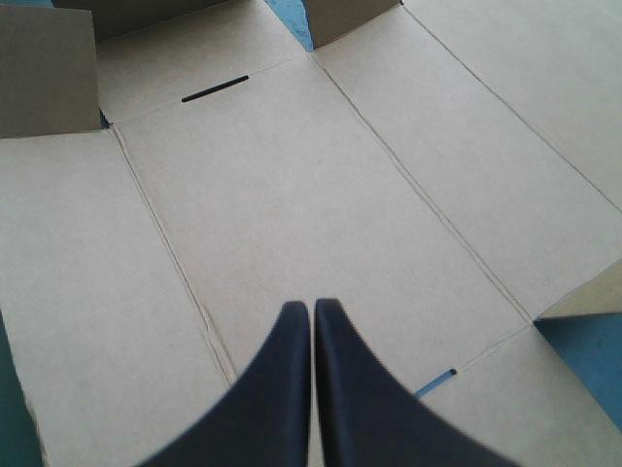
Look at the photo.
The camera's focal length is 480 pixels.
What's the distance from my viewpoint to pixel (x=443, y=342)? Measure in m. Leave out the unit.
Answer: 0.295
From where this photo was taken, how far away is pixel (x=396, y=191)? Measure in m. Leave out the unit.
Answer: 0.352
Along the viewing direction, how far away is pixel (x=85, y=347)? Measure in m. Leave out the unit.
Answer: 0.289
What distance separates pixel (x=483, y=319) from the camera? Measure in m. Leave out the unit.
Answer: 0.303
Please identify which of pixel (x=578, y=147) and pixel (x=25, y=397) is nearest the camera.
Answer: pixel (x=25, y=397)
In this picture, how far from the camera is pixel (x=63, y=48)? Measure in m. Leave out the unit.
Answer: 0.344
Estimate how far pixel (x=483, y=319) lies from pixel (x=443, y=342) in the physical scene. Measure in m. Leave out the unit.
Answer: 0.031
